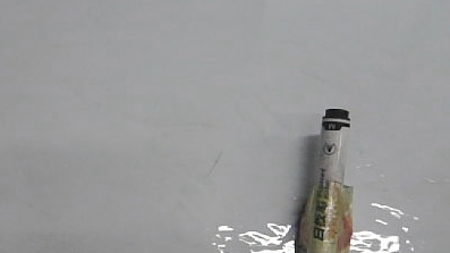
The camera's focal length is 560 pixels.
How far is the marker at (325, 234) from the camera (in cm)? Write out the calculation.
Physical size ≈ 2.5 cm
Endpoints: (306, 234), (349, 235)
Size in pixels = √((349 - 306)² + (235 - 234)²) = 43 px
Depth = focal length · physical size / size in pixels = 560 · 2.5 / 43 = 32.6 cm
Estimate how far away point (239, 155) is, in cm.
32.2
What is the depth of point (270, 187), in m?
0.323
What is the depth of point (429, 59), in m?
0.329
